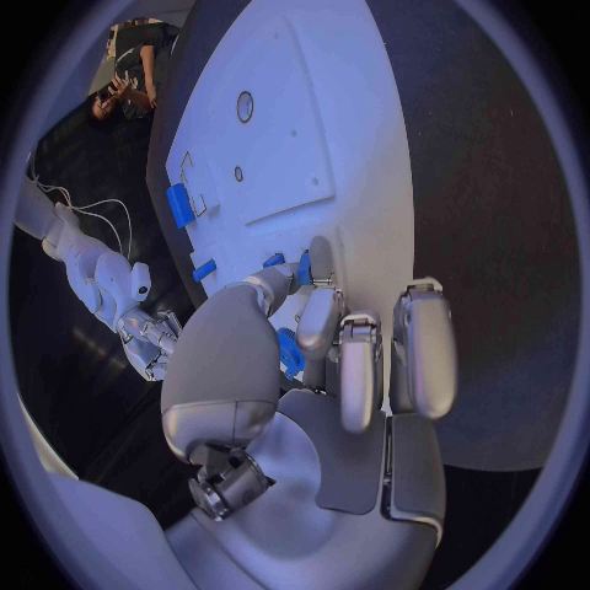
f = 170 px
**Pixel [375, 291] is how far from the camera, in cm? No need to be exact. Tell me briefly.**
In this image, the depth of pixel [375, 291] is roughly 12cm.

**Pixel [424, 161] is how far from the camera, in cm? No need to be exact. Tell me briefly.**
In this image, the depth of pixel [424, 161] is roughly 7cm.

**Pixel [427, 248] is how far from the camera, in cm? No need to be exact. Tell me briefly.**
In this image, the depth of pixel [427, 248] is roughly 9cm.

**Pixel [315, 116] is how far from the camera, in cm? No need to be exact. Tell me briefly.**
In this image, the depth of pixel [315, 116] is roughly 8cm.

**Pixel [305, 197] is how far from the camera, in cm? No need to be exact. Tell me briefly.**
In this image, the depth of pixel [305, 197] is roughly 11cm.

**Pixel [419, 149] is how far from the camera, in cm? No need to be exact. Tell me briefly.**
In this image, the depth of pixel [419, 149] is roughly 6cm.

